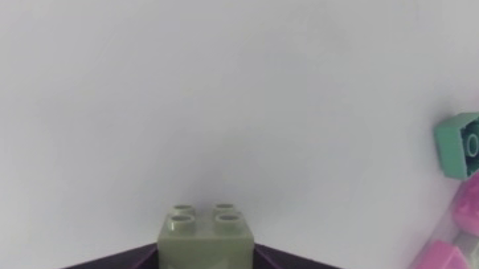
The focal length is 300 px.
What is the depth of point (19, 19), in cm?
11.2
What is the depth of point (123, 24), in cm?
12.0
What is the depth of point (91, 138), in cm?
12.3
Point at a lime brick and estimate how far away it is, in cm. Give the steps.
Position in the image: (207, 245)
Edges: (158, 248), (253, 245)
Size in the image = √((253 − 158)² + (248 − 245)²) = 95 px
Physical size ≈ 3.0 cm
Depth = focal length × physical size ÷ size in the image = 300 × 3.0 ÷ 95 = 9.5 cm
